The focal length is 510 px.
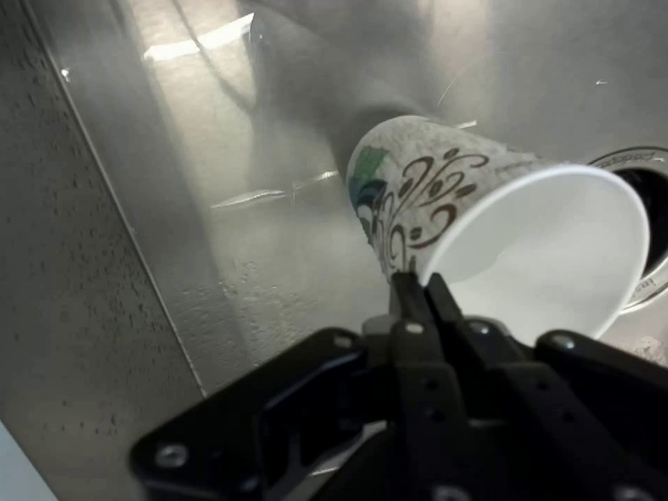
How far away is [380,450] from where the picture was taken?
89 mm

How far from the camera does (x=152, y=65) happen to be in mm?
241

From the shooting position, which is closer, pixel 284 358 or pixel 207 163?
pixel 284 358

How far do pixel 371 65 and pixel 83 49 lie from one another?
0.444ft

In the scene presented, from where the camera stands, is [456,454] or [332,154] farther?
[332,154]

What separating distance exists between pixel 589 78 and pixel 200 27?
0.653 feet

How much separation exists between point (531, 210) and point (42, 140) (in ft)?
0.667

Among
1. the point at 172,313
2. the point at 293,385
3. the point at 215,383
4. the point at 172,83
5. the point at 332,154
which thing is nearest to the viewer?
the point at 293,385

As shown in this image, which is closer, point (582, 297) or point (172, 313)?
point (582, 297)

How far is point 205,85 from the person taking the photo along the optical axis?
24.9 cm

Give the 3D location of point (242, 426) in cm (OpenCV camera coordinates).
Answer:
(-1.7, 3.2, 9.2)

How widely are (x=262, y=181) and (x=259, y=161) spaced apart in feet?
0.037

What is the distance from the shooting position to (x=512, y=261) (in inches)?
8.98

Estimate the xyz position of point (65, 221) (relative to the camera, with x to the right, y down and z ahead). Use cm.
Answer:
(-11.3, -1.2, 21.3)

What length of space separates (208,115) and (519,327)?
17.8cm

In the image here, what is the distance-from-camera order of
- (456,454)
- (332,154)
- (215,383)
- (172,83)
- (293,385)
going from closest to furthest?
1. (456,454)
2. (293,385)
3. (172,83)
4. (332,154)
5. (215,383)

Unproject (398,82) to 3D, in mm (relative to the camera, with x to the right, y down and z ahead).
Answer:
(32, -85, 260)

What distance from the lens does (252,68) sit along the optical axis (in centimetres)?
24.8

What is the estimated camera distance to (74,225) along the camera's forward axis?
21.9 centimetres

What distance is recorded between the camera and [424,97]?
10.42 inches

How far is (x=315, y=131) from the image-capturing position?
10.46 inches

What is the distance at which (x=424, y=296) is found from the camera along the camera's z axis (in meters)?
0.151

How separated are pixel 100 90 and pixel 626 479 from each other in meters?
0.253
